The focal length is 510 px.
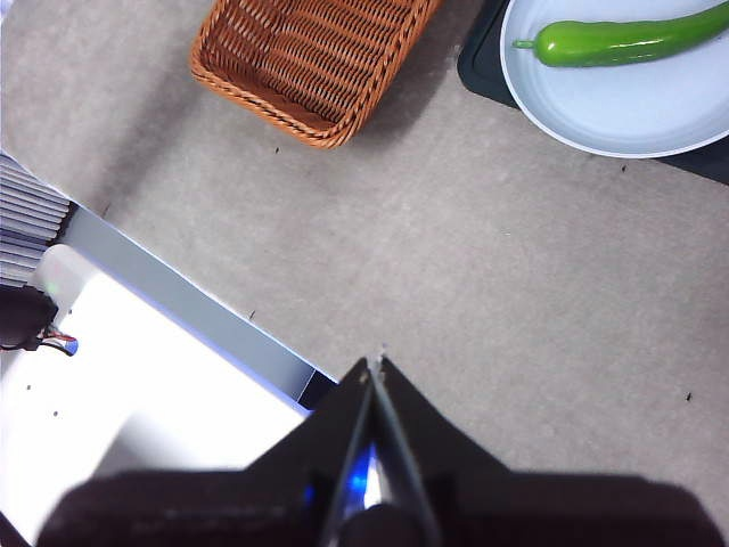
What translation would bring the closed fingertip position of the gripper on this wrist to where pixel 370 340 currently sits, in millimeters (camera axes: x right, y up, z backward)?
(-3, -28, -306)

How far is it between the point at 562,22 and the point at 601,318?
0.718 ft

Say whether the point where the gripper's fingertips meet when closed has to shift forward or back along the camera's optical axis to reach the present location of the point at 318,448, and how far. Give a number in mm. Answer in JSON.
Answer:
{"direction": "back", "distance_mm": 38}

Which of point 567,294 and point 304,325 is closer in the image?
point 567,294

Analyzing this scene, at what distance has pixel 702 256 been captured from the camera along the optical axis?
35.5 centimetres

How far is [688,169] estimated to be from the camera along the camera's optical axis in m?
0.366

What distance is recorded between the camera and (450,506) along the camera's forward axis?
60mm

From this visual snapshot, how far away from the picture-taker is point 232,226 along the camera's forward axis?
1.632 feet

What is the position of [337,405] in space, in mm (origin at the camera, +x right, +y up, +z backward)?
(-7, -26, -101)

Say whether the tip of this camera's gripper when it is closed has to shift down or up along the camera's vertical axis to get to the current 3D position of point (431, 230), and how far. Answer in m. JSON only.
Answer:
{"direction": "up", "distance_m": 0.064}

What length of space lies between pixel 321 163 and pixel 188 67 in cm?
20.5

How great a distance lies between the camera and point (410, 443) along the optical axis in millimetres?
87

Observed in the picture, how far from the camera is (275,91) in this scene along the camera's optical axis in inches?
19.31

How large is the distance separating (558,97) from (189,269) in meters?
0.366

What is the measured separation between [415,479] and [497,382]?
12.82 inches

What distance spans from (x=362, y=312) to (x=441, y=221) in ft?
0.332

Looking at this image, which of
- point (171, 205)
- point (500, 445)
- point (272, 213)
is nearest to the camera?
point (500, 445)

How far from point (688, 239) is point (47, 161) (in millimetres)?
659

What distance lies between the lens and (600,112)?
1.273 feet

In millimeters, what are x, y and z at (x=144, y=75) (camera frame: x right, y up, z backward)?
(-254, 218, -572)

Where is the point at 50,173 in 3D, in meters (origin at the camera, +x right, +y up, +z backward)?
(-0.375, 0.114, -0.599)

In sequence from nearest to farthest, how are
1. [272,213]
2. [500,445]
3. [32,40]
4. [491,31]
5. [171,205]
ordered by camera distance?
[500,445] → [491,31] → [272,213] → [171,205] → [32,40]

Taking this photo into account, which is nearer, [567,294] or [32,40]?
[567,294]

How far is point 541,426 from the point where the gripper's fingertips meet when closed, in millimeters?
289

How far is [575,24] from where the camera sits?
1.227 ft

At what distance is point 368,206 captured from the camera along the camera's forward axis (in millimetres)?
450

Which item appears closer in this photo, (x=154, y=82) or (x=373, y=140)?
(x=373, y=140)
